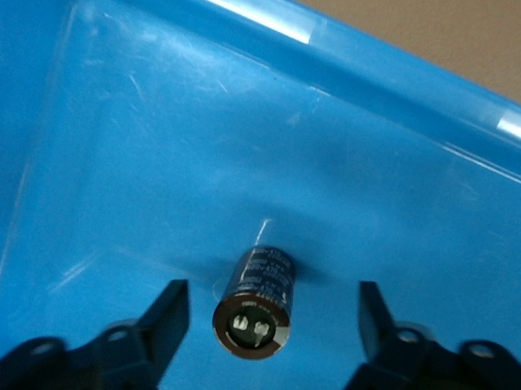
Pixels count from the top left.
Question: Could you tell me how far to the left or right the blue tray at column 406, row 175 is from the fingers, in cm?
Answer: Right: 6.1 centimetres.

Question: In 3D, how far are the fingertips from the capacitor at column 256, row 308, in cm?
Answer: About 2.8 centimetres.

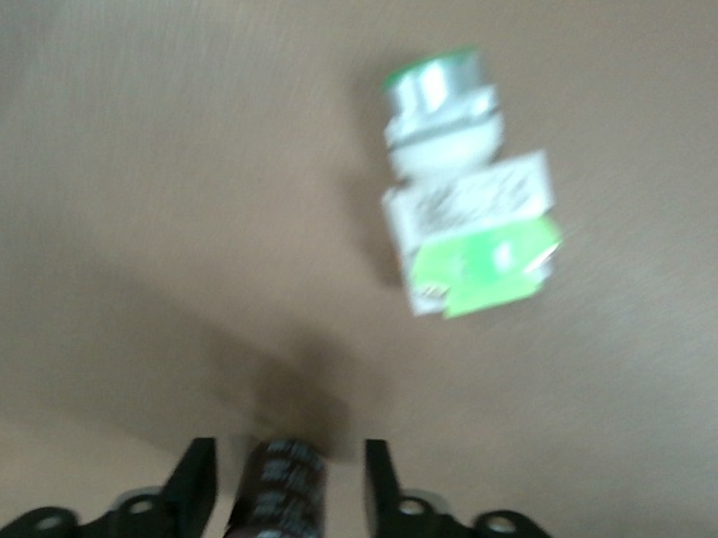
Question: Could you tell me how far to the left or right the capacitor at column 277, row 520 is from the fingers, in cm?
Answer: Left: 0.1 centimetres.

